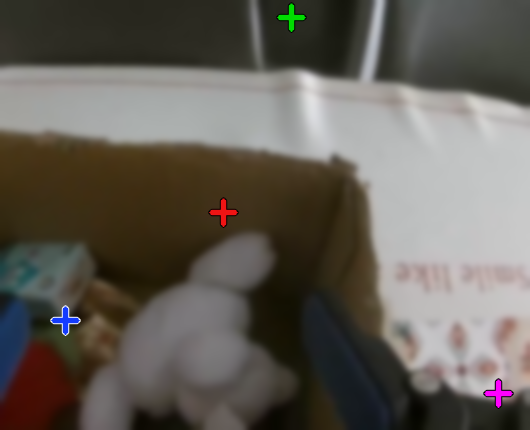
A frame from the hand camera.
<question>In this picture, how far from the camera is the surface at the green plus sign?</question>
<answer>58.5 in</answer>
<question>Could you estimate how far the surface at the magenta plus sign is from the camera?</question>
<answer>11.0 in</answer>
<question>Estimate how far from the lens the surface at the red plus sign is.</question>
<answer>8.6 in</answer>
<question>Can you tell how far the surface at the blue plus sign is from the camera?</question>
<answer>9.3 in</answer>
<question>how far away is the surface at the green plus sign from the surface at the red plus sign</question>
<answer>57.9 in</answer>
